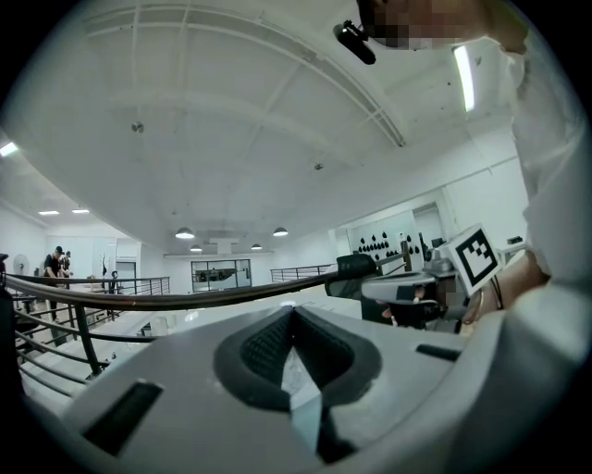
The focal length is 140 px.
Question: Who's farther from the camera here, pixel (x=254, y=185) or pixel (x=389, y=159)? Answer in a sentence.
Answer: That would be pixel (x=254, y=185).

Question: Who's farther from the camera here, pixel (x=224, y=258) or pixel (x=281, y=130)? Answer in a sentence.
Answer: That would be pixel (x=224, y=258).

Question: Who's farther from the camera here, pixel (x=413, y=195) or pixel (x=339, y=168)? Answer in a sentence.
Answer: That would be pixel (x=339, y=168).

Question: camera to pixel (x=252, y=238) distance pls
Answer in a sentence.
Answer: Pixel (x=252, y=238) sits about 23.7 ft away.

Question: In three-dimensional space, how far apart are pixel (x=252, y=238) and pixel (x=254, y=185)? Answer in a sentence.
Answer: It's about 12.3 ft.

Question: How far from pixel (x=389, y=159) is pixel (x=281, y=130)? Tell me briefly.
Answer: Close to 9.3 ft.

